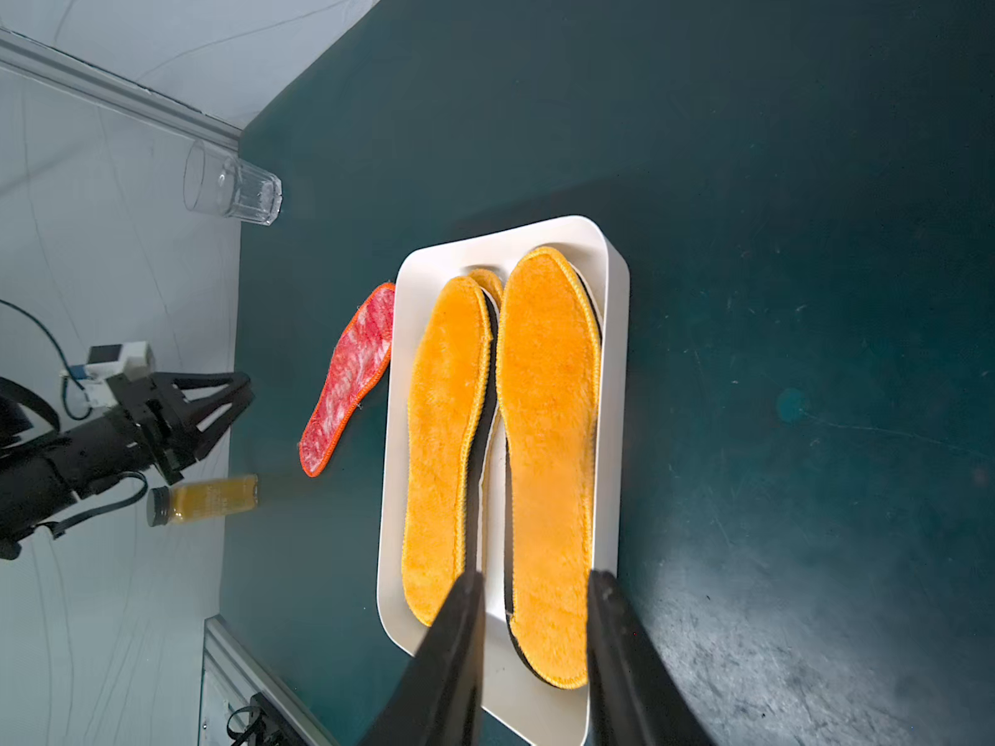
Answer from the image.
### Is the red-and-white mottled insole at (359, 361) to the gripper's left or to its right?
left

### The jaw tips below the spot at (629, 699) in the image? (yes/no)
no

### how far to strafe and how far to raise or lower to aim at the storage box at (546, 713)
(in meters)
right by 0.015, down by 0.191

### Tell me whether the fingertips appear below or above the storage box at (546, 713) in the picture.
above

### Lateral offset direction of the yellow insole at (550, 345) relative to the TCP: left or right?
right

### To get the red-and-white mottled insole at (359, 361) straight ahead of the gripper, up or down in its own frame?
down

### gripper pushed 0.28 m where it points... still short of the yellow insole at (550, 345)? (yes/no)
no

